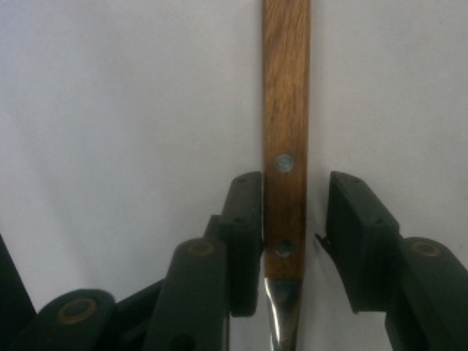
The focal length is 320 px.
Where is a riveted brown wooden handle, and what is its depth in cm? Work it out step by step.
Position in the image: (284, 110)
Edge pixels: (263, 139), (307, 139)
Apparent size = 307 - 263 = 44 px
True size ≈ 1.2 cm
Distance = focal length · true size / apparent size = 320 · 1.2 / 44 = 8.7 cm
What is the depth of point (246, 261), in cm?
7.2
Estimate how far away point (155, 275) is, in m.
0.118
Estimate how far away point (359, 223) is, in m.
0.074
